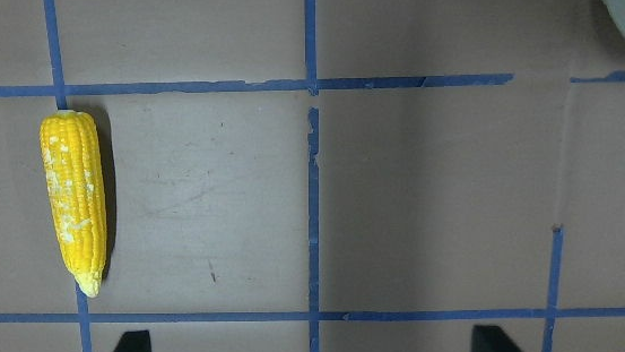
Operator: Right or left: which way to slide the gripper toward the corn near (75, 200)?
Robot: left
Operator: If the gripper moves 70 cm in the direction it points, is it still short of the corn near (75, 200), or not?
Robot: no
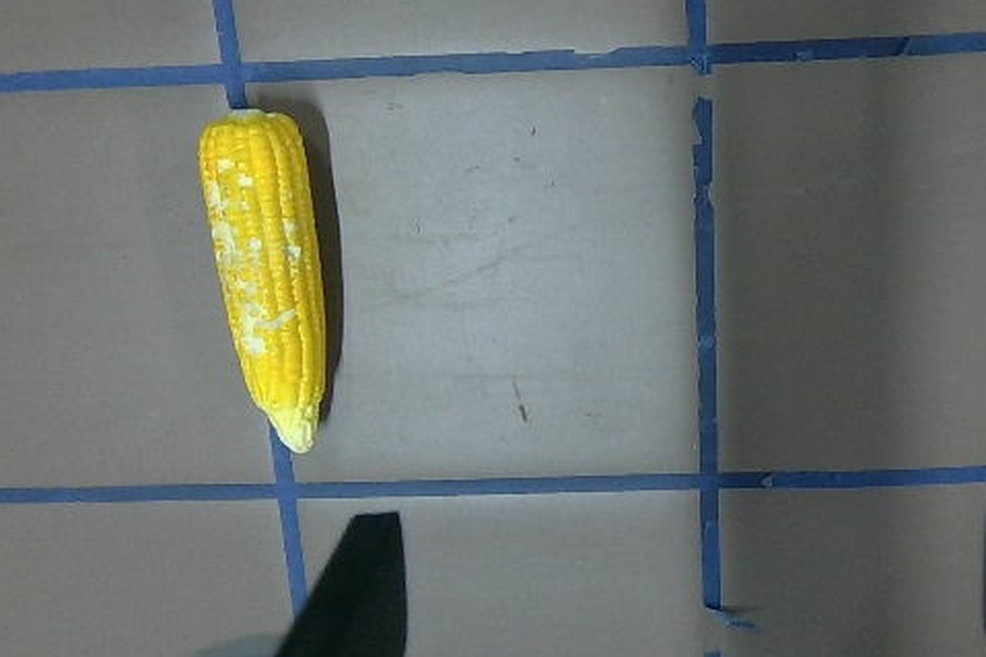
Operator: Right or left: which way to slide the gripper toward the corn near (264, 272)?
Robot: left
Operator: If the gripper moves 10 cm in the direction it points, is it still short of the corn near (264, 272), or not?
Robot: yes
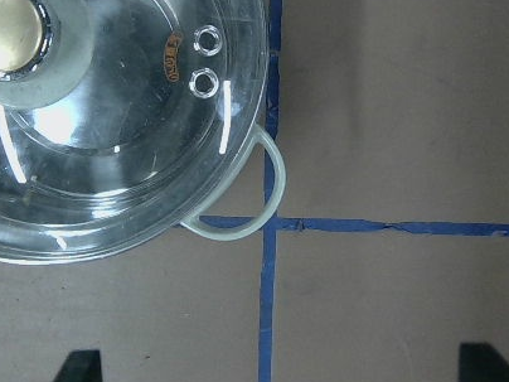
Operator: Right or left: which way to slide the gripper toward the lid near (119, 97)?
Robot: left
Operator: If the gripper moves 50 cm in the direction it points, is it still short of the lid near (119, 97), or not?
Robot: no
